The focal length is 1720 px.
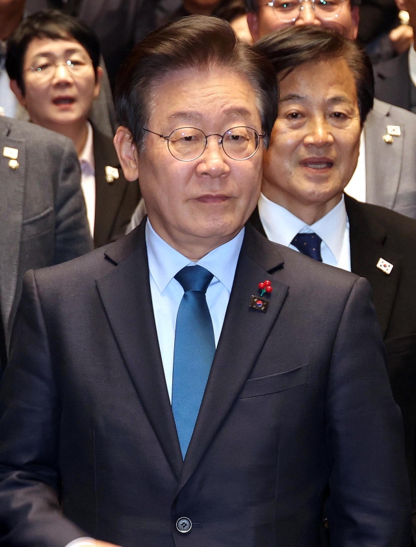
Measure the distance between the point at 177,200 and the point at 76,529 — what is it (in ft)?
2.86

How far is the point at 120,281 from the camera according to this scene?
13.0 feet

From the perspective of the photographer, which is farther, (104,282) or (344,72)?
(344,72)

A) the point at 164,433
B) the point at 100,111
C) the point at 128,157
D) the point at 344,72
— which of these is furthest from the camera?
the point at 100,111

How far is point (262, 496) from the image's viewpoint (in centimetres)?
361

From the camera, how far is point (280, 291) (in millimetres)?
3893

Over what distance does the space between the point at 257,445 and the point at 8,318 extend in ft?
5.42

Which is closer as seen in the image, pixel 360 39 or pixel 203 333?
pixel 203 333

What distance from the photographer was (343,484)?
3.73 meters

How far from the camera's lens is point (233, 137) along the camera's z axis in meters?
3.95

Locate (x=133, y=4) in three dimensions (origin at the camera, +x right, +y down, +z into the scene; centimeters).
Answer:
(-38, -136, 869)

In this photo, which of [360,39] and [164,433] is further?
[360,39]

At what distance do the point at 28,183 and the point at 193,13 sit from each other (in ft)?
12.0

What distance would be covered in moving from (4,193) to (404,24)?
387 cm

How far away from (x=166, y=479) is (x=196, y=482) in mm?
66

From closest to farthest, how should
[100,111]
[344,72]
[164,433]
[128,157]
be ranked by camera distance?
1. [164,433]
2. [128,157]
3. [344,72]
4. [100,111]

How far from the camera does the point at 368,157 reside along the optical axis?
22.0 ft

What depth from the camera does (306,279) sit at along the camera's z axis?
156 inches

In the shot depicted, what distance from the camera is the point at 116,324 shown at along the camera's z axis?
3.80 metres

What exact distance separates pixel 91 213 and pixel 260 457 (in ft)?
11.4

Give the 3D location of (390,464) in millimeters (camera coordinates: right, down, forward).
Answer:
(393, 412, 3691)

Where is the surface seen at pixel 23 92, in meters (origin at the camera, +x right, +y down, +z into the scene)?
(-0.81, -0.79, 7.48)

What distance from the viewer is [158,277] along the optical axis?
401 cm
